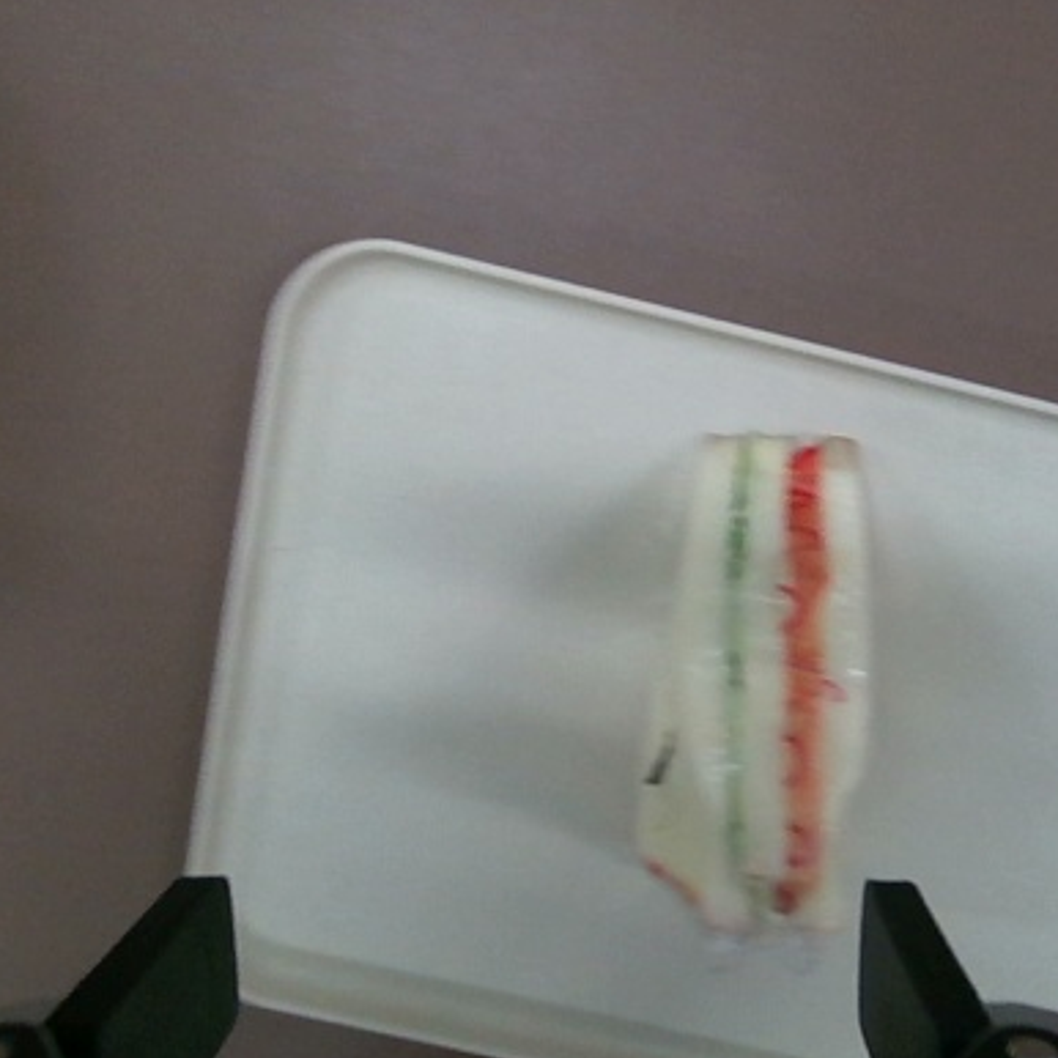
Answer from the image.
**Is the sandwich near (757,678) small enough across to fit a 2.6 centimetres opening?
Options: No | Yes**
No

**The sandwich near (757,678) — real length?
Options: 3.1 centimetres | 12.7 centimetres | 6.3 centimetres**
12.7 centimetres

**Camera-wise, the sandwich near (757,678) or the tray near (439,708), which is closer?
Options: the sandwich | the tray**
the sandwich

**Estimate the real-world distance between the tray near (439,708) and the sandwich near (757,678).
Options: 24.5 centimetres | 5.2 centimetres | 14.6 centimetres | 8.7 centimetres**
14.6 centimetres

